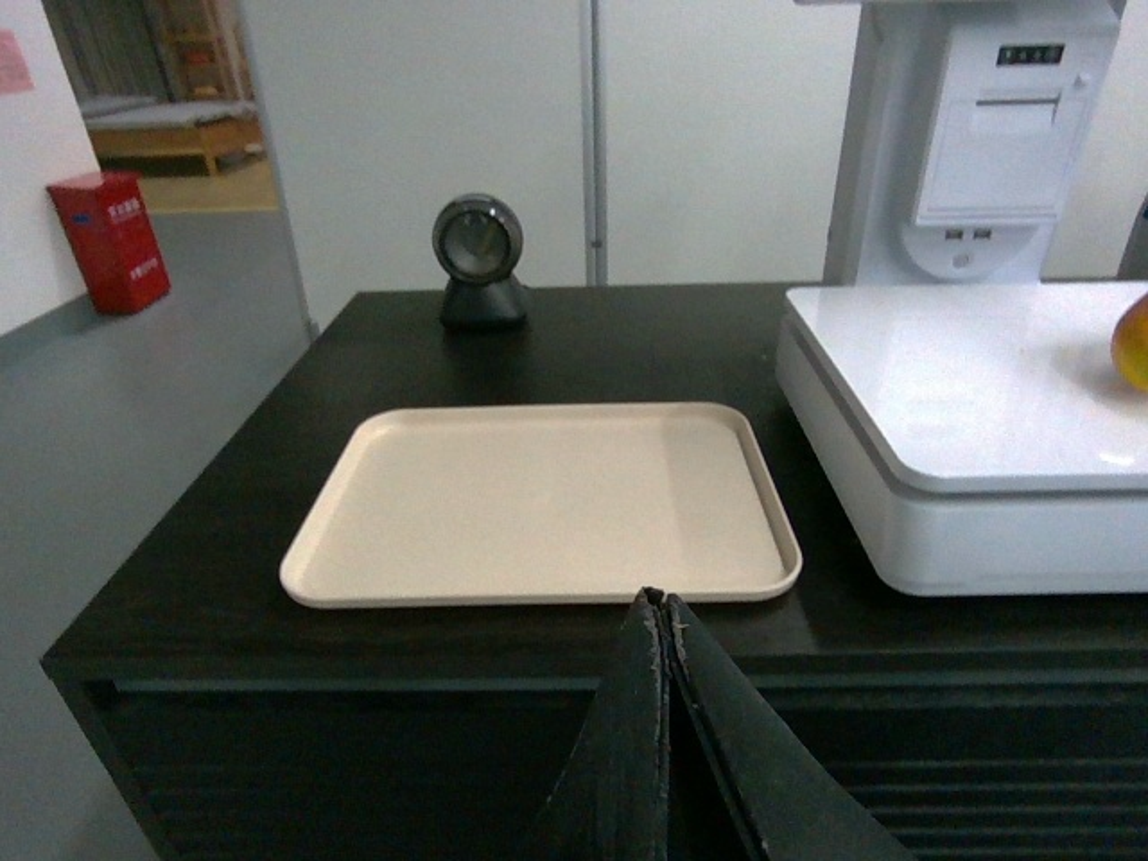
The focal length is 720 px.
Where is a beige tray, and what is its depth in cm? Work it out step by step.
Position in the image: (603, 501)
Edge pixels: (313, 509), (779, 500)
Size in pixels = √((779 − 313)² + (509 − 500)²) = 466 px
Actual size ≈ 30.4 cm
Distance from the camera = focal length × actual size ÷ size in pixels = 720 × 30.4 ÷ 466 = 47.0 cm
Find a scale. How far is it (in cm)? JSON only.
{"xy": [955, 506], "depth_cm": 35.4}
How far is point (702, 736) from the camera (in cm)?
7.3
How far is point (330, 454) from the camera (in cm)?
55.4
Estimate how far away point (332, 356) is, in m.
0.713
